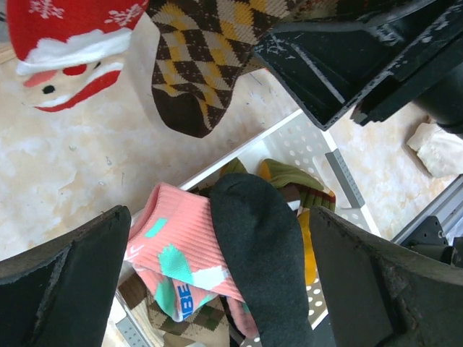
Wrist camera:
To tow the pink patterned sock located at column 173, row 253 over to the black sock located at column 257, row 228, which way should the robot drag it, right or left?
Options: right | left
right

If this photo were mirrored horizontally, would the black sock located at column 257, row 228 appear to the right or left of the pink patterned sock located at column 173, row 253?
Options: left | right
left

